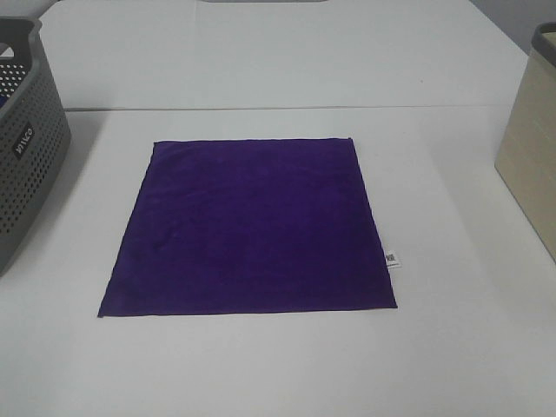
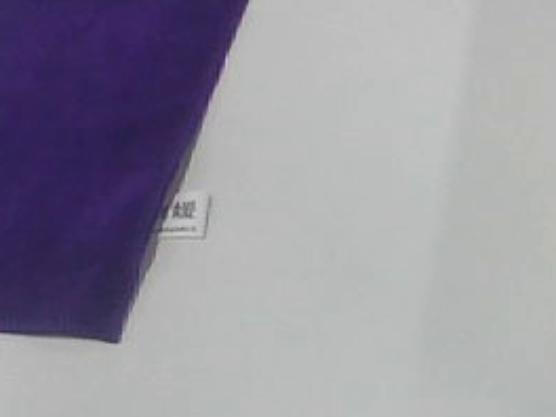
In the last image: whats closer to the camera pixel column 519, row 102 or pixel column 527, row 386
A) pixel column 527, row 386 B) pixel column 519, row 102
A) pixel column 527, row 386
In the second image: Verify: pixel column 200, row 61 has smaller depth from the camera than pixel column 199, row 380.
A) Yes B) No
B) No
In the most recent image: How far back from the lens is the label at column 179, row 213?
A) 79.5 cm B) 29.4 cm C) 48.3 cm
C) 48.3 cm
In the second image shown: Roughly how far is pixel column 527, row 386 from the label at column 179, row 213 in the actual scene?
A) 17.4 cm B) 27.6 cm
A) 17.4 cm
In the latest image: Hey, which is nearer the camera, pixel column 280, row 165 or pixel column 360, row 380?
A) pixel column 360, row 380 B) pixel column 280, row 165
A) pixel column 360, row 380
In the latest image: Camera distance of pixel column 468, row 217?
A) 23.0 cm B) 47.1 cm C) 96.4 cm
B) 47.1 cm
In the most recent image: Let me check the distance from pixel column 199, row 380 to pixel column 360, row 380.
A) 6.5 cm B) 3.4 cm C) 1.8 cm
A) 6.5 cm
